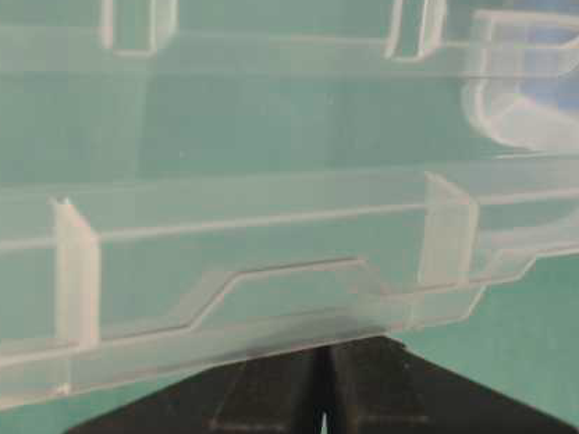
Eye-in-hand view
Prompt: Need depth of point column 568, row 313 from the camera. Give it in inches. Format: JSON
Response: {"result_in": 15.0}

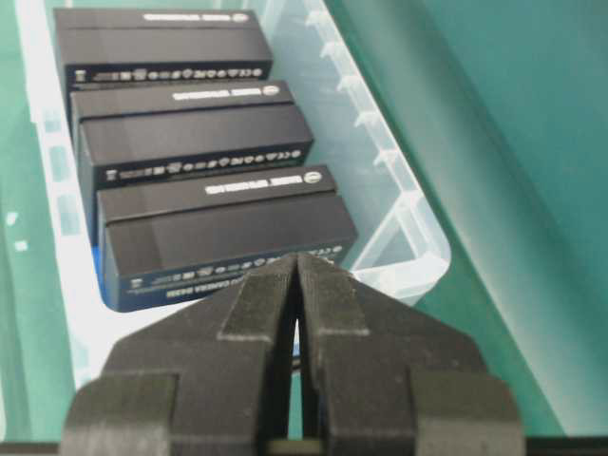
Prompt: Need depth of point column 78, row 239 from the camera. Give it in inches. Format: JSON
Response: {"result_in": 10.9}

